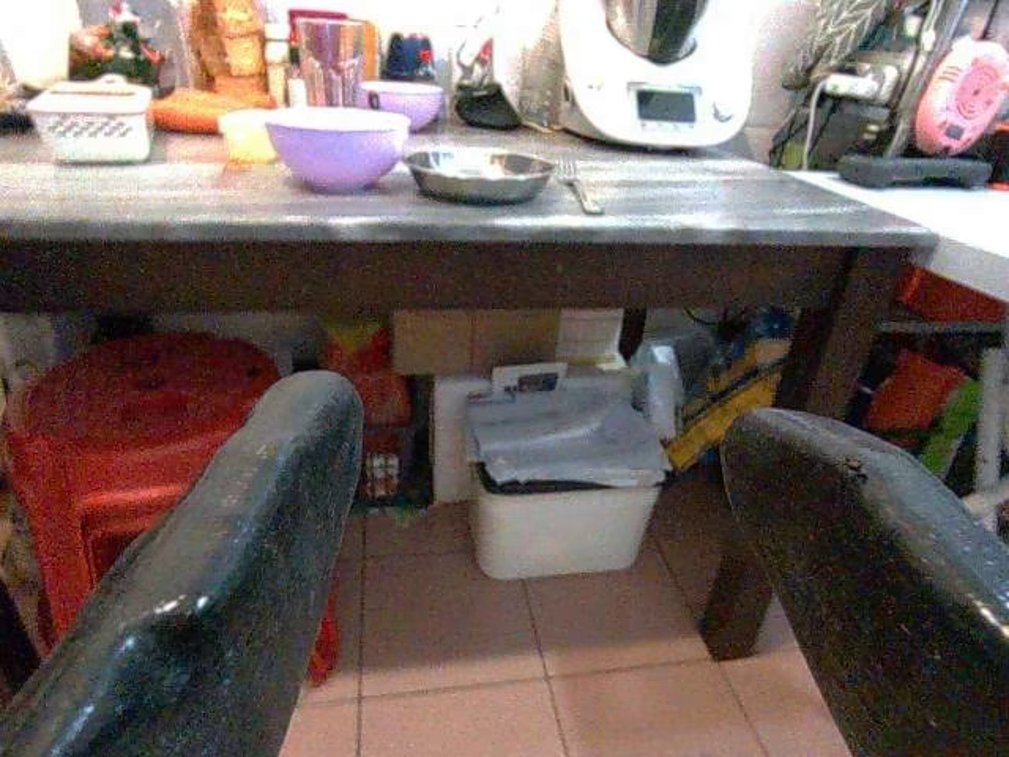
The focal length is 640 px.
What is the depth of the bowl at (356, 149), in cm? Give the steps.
True size ≈ 11.8 cm
Edge pixels: (276, 149), (402, 149)
Apparent size = 402 - 276 = 126 px
Distance = focal length * true size / apparent size = 640 * 11.8 / 126 = 59.9 cm
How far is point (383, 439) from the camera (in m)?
1.216
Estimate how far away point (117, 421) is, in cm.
72.8
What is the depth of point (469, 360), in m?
1.159
